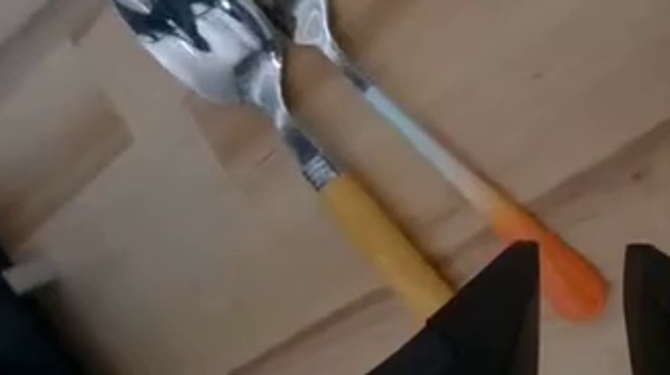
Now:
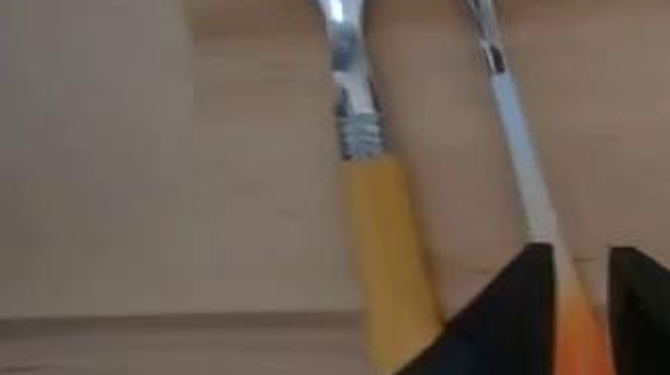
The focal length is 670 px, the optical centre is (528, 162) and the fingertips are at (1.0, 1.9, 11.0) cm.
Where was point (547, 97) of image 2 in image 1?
[413, 82]
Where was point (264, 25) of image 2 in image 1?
[247, 137]
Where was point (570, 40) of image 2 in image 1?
[405, 38]
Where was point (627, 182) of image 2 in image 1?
[489, 110]
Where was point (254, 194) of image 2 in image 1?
[296, 237]
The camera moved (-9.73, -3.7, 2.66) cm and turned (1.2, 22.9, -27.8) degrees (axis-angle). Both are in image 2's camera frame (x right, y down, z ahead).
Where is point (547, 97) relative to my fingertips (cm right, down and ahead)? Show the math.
Same point in image 1: (413, 82)
Lens distortion: small
Corrected for the turn = (413, 82) rotated by (-1.2, -22.9, 27.8) degrees = (172, -37)
Shift in x = 172 - 547 = -375 px
Pixels from centre = 172 - 528 = -356 px
Depth = (focal length * move right - pixels from centre * move ahead) / shift = (670 * (-9.73) - (-356) * 2.66) / (-375) = (-6519.1 - (-946.96)) / (-375) = -5572.14 / (-375) = 14.9 cm
Right of the camera = (x - centre x) * depth / focal length = (547 - 528) * 14.9 / 670 = 0.4 cm
Down from the camera = (y - centre y) * depth / focal length = (97 - 162) * 14.9 / 670 = -1.4 cm
Offset = (right, down, depth) - fingertips = (0.4, -1.4, 14.9) - (1.0, 1.9, 11.0) = (-0.6, -3.3, 3.9) cm
Is that point where the fingertips would close? no
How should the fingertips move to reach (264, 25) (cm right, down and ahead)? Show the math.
Same point in image 1: (247, 137)
Lens distortion: small
Corrected for the turn = (247, 137) rotated by (-1.2, -22.9, 27.8) degrees = (-81, -98)
Shift in x = -81 - 264 = -345 px
Pixels from centre = -81 - 528 = -609 px
Depth = (focal length * move right - pixels from centre * move ahead) / shift = (670 * (-9.73) - (-609) * 2.66) / (-345) = (-6519.1 - (-1619.94)) / (-345) = -4899.16 / (-345) = 14.2 cm
Right of the camera = (x - centre x) * depth / focal length = (264 - 528) * 14.2 / 670 = -5.6 cm
Down from the camera = (y - centre y) * depth / focal length = (25 - 162) * 14.2 / 670 = -2.9 cm
Offset = (right, down, depth) - fingertips = (-5.6, -2.9, 14.2) - (1.0, 1.9, 11.0) = (-6.6, -4.8, 3.2) cm
Is that point where the fingertips would close? no
